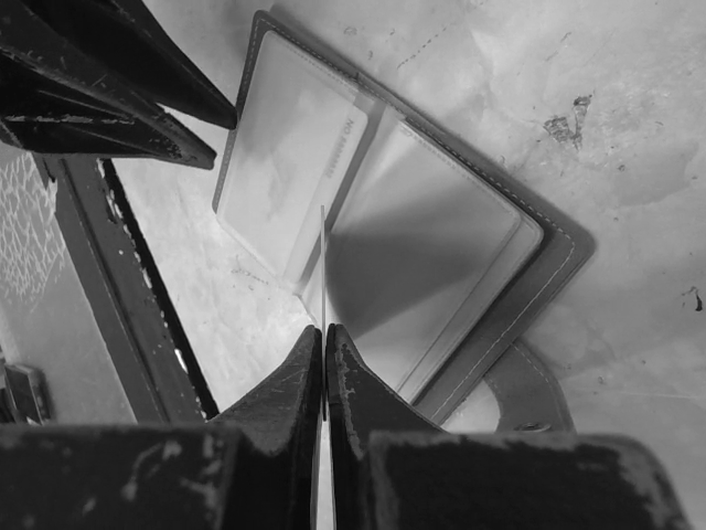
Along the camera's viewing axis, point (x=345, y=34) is 17.9 centimeters out.
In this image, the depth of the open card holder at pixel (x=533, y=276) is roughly 14.6 centimeters.
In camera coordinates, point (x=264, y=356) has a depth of 26.3 centimeters.
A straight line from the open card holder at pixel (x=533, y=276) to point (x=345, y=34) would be 11.2 centimeters long.
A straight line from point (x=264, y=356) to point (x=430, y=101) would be 16.4 centimeters long.
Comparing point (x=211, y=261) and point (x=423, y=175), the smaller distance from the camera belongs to point (x=423, y=175).
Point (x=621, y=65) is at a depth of 12.4 centimeters.
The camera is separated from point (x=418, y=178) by 16.1 centimeters.
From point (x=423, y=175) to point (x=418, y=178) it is 0.2 centimeters.
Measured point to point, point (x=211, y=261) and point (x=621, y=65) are 22.2 centimeters apart.
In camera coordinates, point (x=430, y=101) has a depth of 16.2 centimeters.
